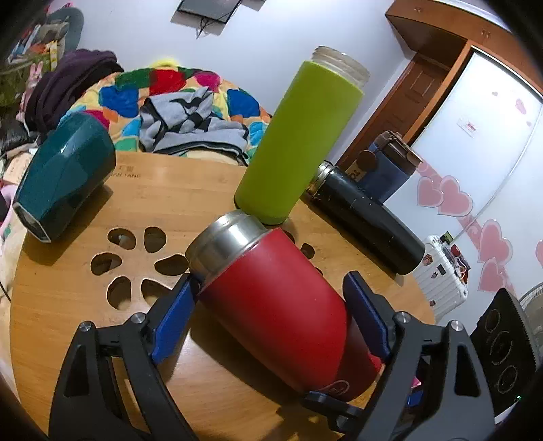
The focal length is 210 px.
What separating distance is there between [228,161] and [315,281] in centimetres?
39.0

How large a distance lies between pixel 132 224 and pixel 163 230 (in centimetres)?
2.9

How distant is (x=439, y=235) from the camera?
3.378ft

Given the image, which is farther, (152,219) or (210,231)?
(152,219)

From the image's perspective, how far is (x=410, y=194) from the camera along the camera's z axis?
1.25m

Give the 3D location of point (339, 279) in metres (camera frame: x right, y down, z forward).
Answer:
(0.075, 0.065, 0.214)

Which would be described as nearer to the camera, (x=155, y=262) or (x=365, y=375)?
(x=365, y=375)

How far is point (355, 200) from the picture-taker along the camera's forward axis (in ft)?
0.87

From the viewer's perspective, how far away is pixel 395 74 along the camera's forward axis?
1.76 metres

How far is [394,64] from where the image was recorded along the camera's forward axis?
5.472ft

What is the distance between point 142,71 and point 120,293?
73.4 centimetres

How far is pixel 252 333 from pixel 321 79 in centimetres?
17.5

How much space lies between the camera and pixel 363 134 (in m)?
2.26

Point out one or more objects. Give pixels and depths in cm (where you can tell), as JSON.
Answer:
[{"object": "wooden counter", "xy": [68, 288]}, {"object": "red cup", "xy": [282, 305], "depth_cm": 9.3}, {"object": "green bottle", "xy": [299, 136], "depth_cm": 16.1}]

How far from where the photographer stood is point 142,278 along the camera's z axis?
122 mm

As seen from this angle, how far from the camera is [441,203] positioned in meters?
1.04

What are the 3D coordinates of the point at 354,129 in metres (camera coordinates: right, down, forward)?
(1.062, -1.156, 2.335)

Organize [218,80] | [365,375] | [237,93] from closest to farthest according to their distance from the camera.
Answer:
[365,375] → [218,80] → [237,93]
